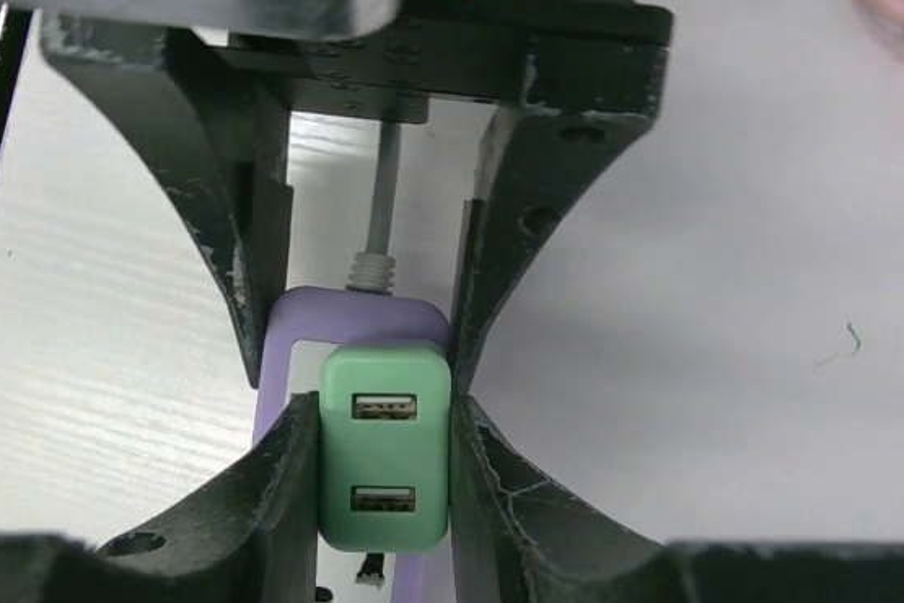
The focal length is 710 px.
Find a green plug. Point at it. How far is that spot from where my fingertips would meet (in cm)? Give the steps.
Where the fingertips would meet: at (384, 407), depth ≈ 15.0 cm
Green plug: at (383, 382), depth ≈ 13.5 cm
Ahead = object depth - fingertip depth = 13.5 - 15.0 = -1.5 cm
Right of the fingertips ≈ 0.0 cm
Down from the fingertips ≈ -0.7 cm
Total distance = √(ahead² + right² + down²) = √((-1.5)² + 0.0² + (-0.7)²) = 1.7 cm
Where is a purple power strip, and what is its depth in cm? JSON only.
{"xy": [316, 313], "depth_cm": 18.2}
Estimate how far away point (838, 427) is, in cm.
23.5
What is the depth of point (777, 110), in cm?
24.1
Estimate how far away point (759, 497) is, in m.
0.235
